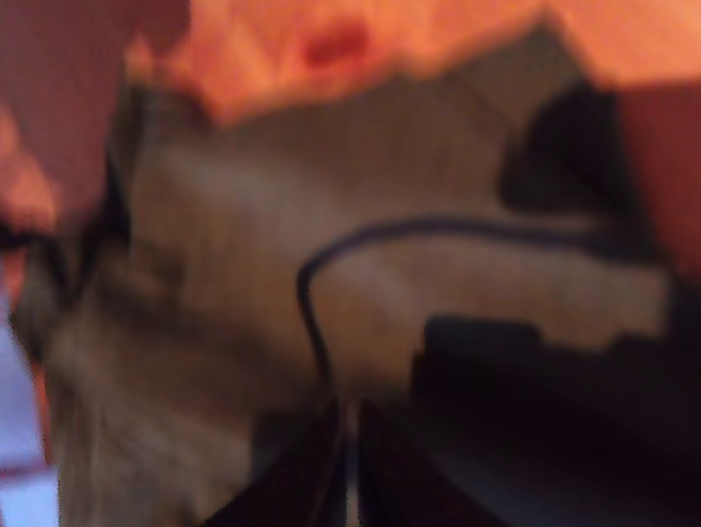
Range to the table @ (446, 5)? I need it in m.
0.188m

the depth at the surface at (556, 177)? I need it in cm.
16.1cm

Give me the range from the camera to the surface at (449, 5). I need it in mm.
188mm

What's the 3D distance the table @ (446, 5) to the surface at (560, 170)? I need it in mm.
62mm

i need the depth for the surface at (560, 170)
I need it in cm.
16.1cm

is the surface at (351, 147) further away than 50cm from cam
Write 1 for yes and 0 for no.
0

